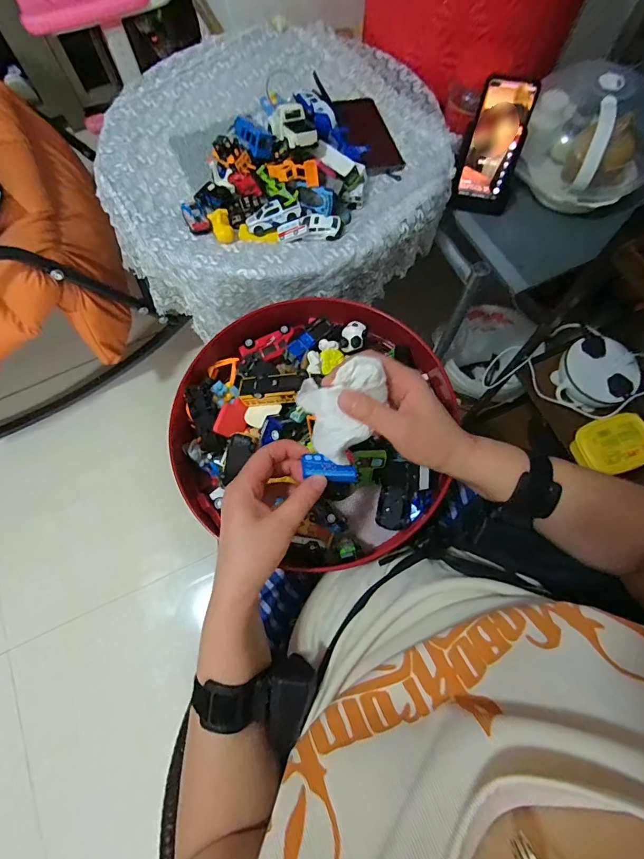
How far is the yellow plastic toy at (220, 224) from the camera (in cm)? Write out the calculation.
Edge pixels: (216, 209), (230, 244)
Actual span across the line of sight ≈ 5.4 cm
Span in pixels = √((230 - 216)² + (244 - 209)²) = 38 px
Focal length ≈ 400 px
Depth = focal length · actual span / span in pixels = 400 · 5.4 / 38 = 56.8 cm
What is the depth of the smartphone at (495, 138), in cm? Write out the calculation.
Edge pixels: (513, 77), (471, 202)
Actual span across the line of sight ≈ 21.1 cm
Span in pixels = √((513 - 471)² + (202 - 77)²) = 132 px
Depth = focal length · actual span / span in pixels = 400 · 21.1 / 132 = 63.9 cm
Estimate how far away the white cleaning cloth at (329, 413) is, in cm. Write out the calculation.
Edge pixels: (347, 360), (346, 465)
Actual span across the line of sight ≈ 9.0 cm
Span in pixels = √((347 - 346)² + (465 - 360)²) = 105 px
Depth = focal length · actual span / span in pixels = 400 · 9.0 / 105 = 34.3 cm
